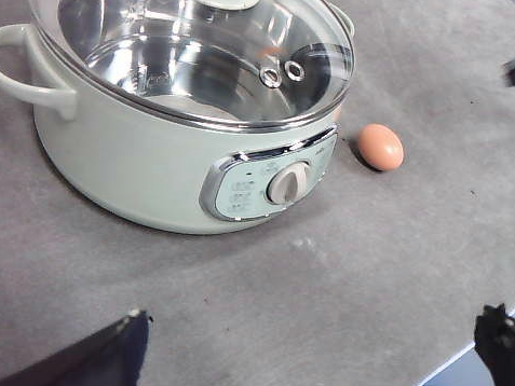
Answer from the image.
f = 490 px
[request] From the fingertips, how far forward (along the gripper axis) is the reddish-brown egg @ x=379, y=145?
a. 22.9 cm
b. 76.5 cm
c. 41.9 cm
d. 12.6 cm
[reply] c
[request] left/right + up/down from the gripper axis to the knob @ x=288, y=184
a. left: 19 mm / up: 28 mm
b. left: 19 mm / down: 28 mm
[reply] b
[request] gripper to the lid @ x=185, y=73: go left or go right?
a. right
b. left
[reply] b
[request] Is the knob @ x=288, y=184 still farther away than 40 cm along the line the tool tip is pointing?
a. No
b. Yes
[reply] a
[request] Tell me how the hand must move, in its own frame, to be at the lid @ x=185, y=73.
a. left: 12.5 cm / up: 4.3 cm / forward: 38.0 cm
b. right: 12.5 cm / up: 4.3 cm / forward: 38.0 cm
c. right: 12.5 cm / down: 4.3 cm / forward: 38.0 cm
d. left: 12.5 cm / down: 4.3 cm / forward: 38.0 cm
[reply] a
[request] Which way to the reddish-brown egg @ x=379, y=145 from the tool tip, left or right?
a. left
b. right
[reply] b
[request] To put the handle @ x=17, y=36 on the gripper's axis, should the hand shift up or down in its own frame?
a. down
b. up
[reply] b
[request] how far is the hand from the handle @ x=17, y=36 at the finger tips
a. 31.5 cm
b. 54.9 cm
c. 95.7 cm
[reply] a
